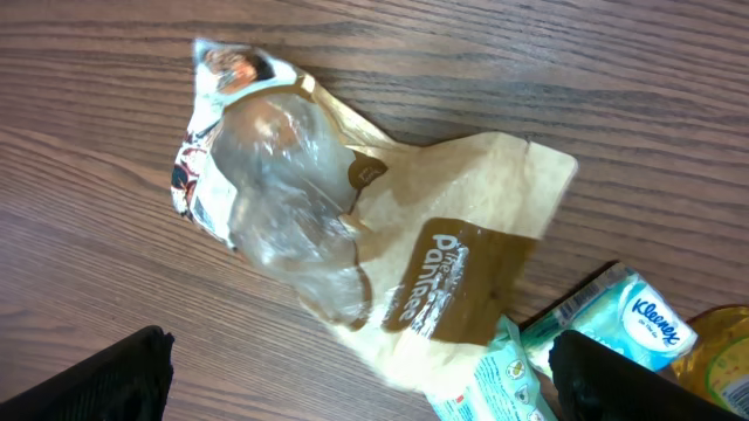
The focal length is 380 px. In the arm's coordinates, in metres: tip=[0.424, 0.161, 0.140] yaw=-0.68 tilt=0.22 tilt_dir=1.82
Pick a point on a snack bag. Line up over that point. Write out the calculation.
Snack bag: pixel (396, 227)
Where the gripper would land: (404, 229)
Error right in the picture: about -0.005 m
Error up in the picture: about 0.000 m
Picture right, in the arm's axes = (cos(yaw), sin(yaw)) = (cos(-0.68), sin(-0.68)) = (0.778, -0.629)
Picture up, in the arm's axes = (-sin(yaw), cos(yaw)) = (0.629, 0.778)
Move = error right * picture right + error up * picture up = -0.005 * (0.778, -0.629) + 0.000 * (0.629, 0.778) = (-0.004, 0.003) m
Target = tip + move = (0.424, 0.161) + (-0.004, 0.003) = (0.420, 0.164) m
Distance to move = sqrt((-0.004)^2 + 0.003^2) = 0.005 m
Lined up already (within 0.02 m)? 0.005 < 0.02, so yes
